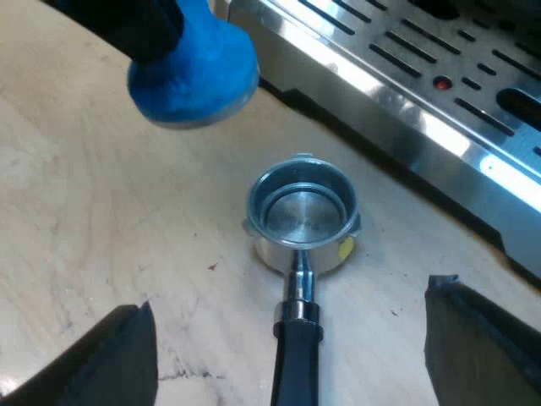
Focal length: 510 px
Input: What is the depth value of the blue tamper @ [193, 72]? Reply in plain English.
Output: It's roughly 18.1 cm from the lens.
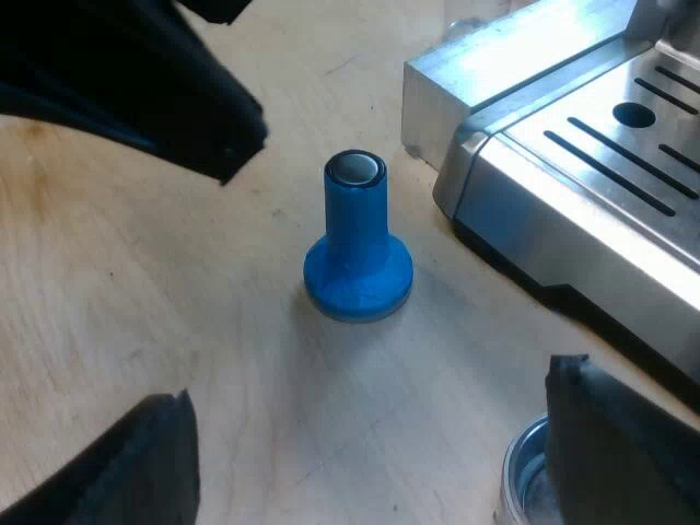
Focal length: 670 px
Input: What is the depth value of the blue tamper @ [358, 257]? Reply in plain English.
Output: It's roughly 28.4 cm from the lens.
